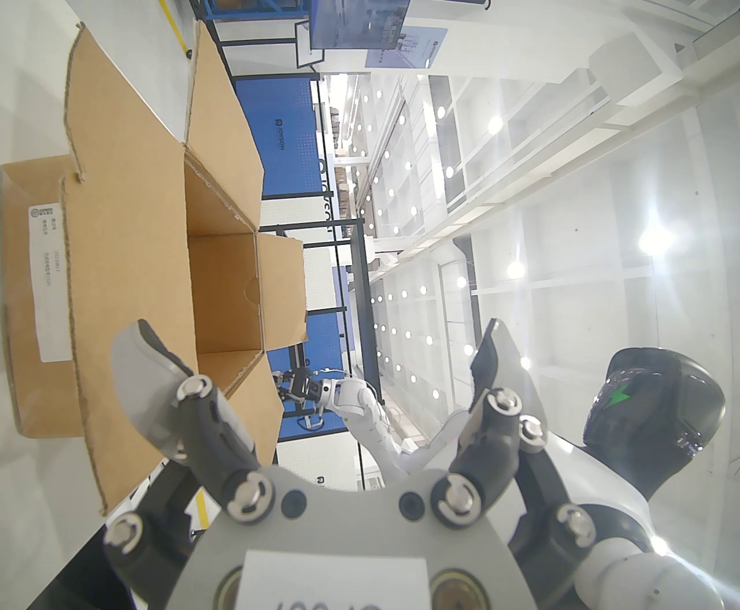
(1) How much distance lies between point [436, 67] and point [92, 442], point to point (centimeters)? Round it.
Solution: 400
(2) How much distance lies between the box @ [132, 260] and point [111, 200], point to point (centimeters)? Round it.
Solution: 3
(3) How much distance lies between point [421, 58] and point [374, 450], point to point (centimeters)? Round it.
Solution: 367
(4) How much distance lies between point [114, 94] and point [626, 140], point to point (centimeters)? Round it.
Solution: 514
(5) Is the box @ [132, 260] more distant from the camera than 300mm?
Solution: no
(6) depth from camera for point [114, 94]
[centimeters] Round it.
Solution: 13
